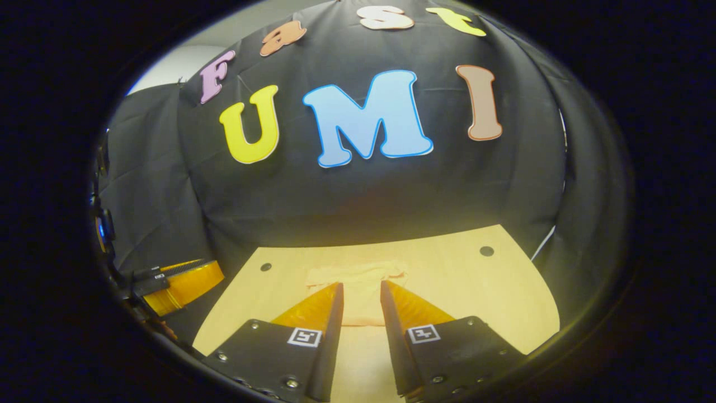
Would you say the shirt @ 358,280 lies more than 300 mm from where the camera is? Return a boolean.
True

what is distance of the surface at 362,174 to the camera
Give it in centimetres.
58.0 cm

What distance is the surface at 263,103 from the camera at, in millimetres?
490 mm

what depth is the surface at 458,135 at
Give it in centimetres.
46.9 cm

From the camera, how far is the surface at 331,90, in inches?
18.2 in

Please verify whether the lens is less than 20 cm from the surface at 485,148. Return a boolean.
False

